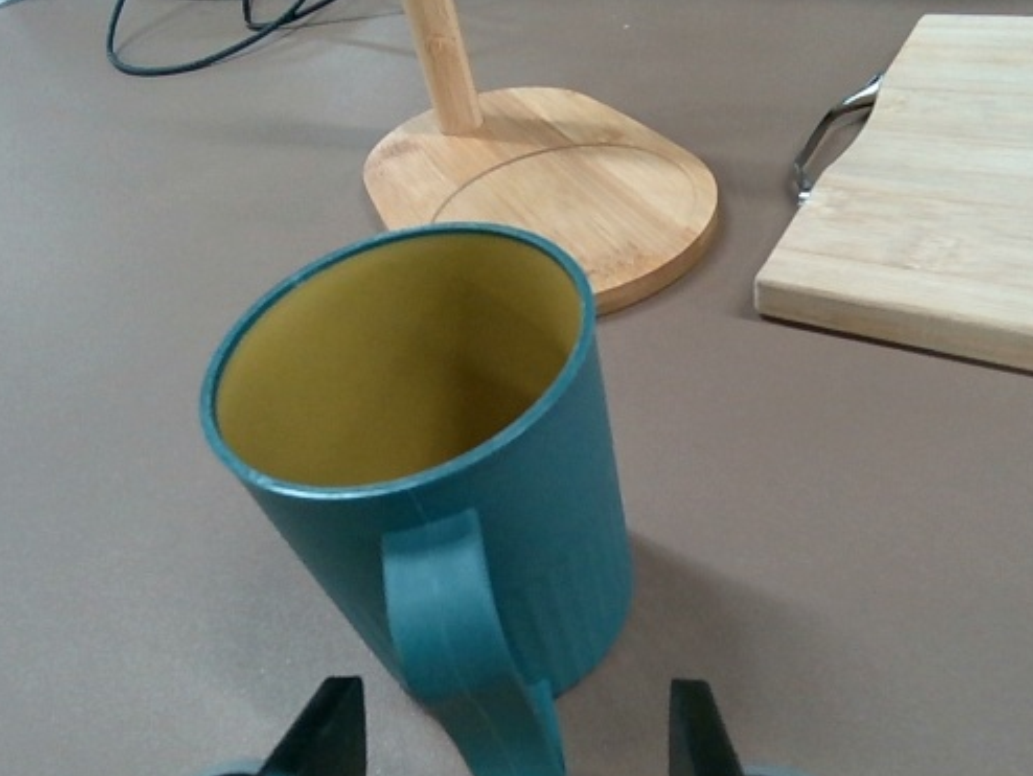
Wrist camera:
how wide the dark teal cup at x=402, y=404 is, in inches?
2.7 inches
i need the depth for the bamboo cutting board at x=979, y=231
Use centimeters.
28.5 centimeters
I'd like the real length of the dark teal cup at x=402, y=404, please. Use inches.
4.7 inches
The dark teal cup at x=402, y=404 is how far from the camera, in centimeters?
22.7 centimeters
